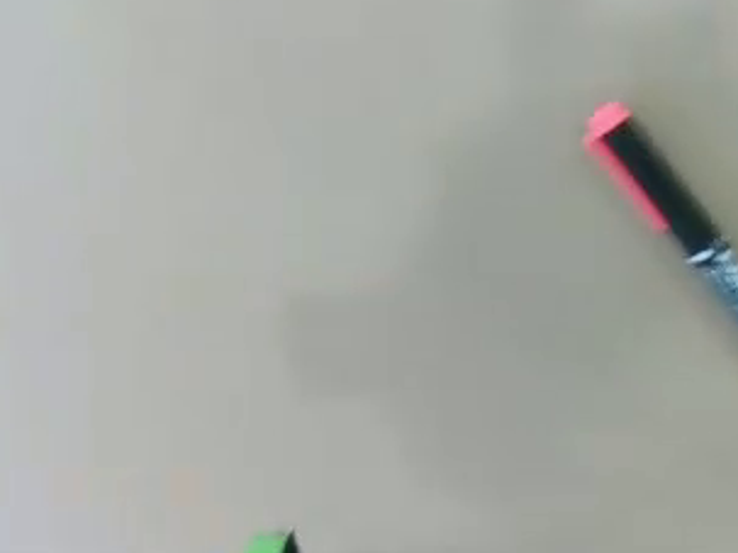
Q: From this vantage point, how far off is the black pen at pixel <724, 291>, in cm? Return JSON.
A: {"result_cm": 22.9}
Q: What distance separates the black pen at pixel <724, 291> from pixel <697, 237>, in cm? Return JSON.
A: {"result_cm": 1.7}
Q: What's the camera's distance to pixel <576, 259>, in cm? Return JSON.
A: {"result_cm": 24.8}
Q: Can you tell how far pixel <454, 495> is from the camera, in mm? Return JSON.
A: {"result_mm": 275}
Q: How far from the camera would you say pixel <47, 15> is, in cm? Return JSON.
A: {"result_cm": 27.6}
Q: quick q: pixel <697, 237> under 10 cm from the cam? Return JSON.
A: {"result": false}
